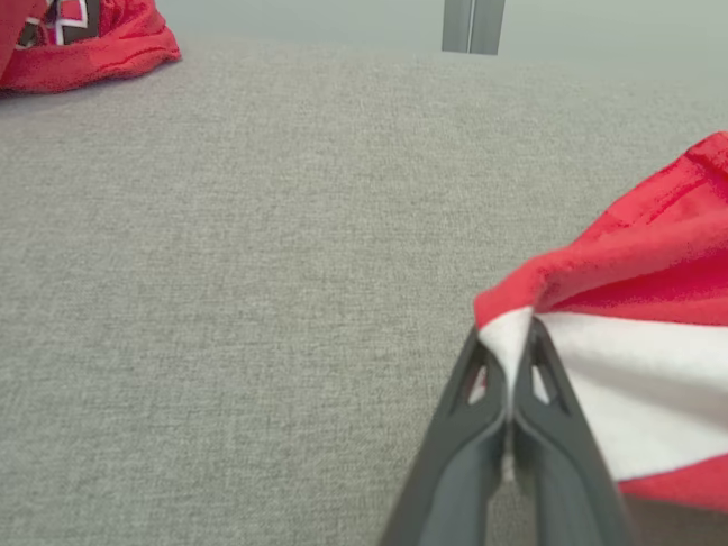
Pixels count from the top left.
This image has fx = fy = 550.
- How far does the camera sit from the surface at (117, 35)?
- 14 inches.
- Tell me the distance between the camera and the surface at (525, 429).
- 3 inches.
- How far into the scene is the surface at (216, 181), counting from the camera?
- 10 inches.
